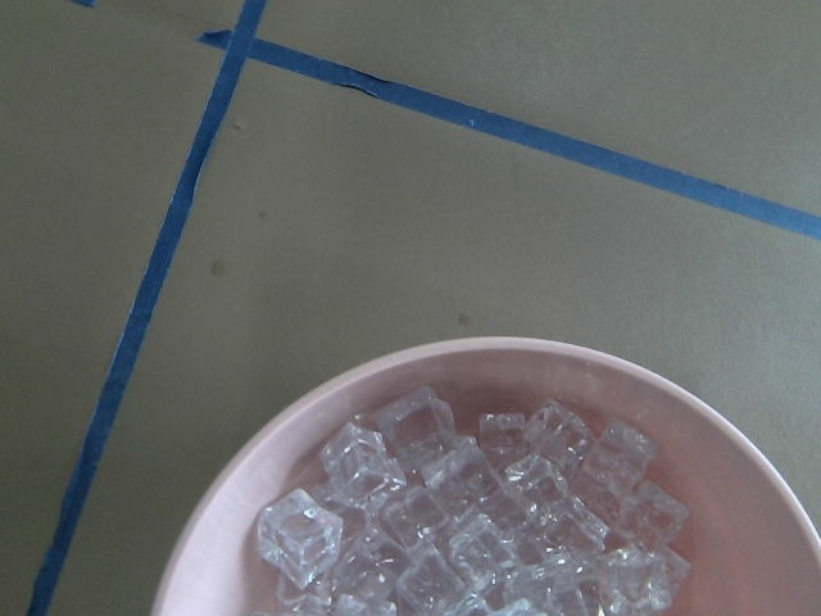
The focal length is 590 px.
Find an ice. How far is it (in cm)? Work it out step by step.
Position in the image: (298, 533)
Edges: (265, 508), (333, 563)
Span in the image = √((333 − 265)² + (563 − 508)²) = 87 px
True span ≈ 3.2 cm
Distance from the camera = focal length × true span / span in the image = 590 × 3.2 / 87 = 21.7 cm
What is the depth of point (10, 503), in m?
0.267
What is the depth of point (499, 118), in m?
0.277
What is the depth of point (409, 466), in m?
0.225
